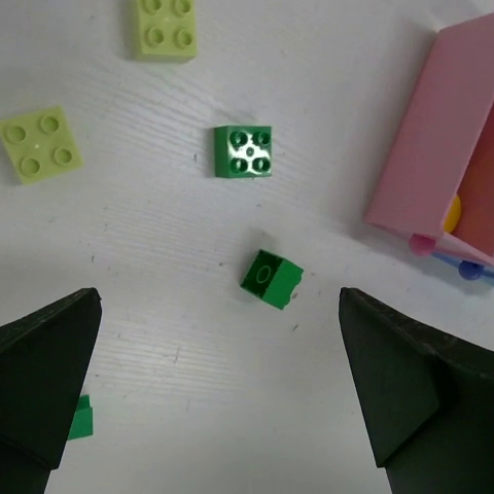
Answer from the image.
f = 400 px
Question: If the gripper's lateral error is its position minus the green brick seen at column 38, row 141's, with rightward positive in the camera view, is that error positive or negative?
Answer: positive

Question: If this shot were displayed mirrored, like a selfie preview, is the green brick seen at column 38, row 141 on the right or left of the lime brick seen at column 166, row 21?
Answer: right

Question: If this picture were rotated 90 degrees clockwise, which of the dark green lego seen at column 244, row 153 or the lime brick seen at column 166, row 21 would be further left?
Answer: the dark green lego

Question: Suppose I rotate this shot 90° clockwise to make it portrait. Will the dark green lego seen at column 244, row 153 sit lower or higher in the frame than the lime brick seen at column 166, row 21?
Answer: lower

